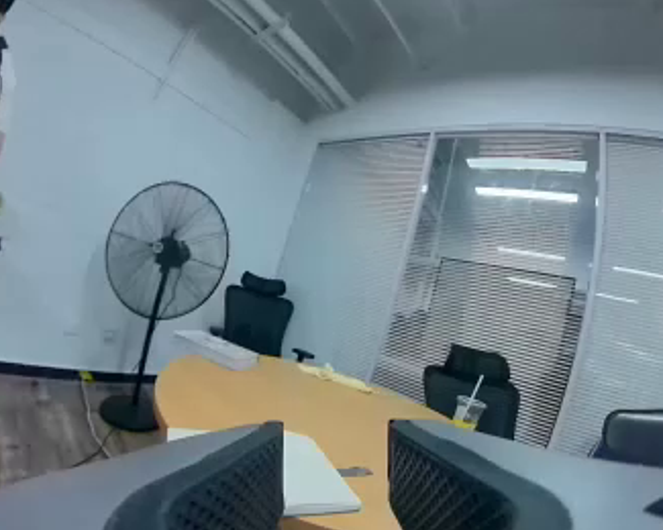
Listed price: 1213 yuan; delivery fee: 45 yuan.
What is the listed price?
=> 1213 yuan
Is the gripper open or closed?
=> The gripper is open, with a clear gap between its two fingers.
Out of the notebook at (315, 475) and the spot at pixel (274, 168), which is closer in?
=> notebook at (315, 475)
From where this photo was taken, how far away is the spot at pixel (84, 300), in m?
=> 1.66
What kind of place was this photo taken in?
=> An office or meeting room
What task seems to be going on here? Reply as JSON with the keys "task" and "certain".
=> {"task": "the open gripper is over a table, perhaps about to pick something up", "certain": false}
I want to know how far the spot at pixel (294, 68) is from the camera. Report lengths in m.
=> 2.24
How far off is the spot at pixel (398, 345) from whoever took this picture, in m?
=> 1.83
